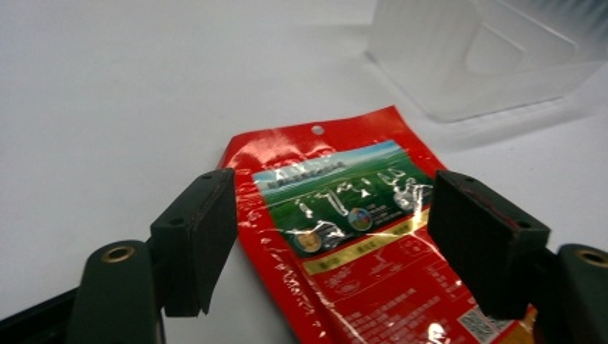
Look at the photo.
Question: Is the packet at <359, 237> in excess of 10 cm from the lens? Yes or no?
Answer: Yes.

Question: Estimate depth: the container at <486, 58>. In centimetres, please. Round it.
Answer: 26

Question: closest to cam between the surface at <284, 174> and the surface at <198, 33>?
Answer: surface at <284, 174>

